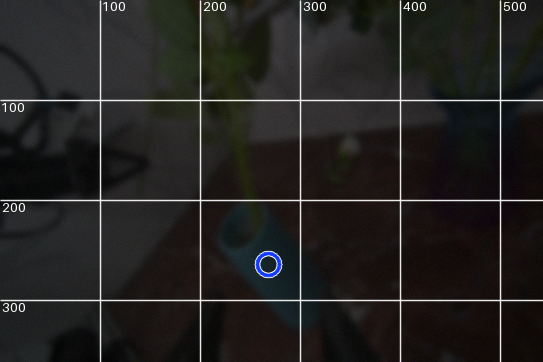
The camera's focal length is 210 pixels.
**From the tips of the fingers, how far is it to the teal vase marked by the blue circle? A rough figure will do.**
16 centimetres.

